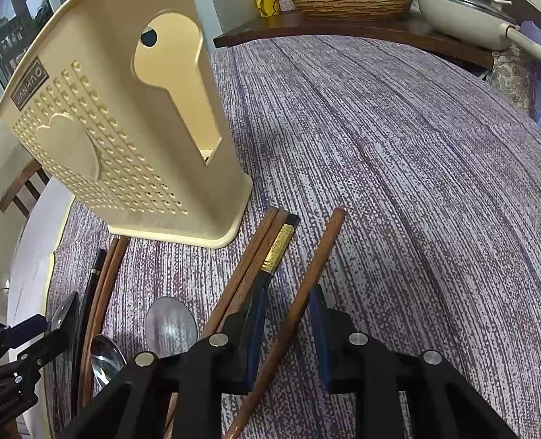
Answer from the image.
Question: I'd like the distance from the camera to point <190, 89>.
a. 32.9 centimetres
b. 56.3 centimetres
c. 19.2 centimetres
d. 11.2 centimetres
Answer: d

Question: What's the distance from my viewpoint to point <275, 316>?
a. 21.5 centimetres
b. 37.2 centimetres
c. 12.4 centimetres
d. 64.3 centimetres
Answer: c

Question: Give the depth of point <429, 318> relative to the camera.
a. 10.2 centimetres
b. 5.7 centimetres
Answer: a

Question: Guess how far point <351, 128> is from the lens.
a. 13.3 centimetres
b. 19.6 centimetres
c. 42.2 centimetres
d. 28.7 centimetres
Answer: b

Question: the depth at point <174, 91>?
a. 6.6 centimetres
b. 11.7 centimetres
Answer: b

